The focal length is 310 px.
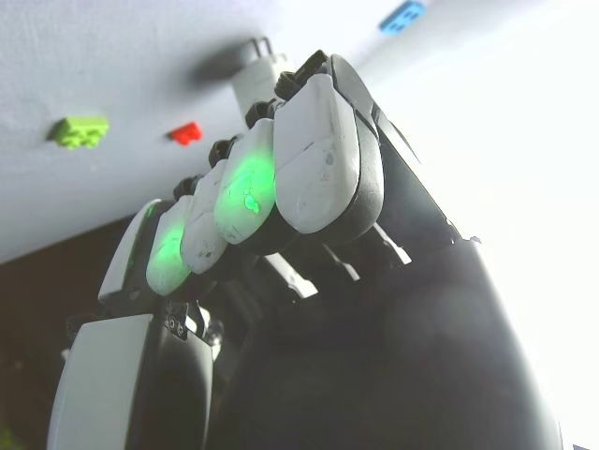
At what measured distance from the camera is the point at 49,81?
21.9 cm

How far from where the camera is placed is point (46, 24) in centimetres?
17.4

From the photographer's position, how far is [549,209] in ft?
2.134

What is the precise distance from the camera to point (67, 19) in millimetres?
178
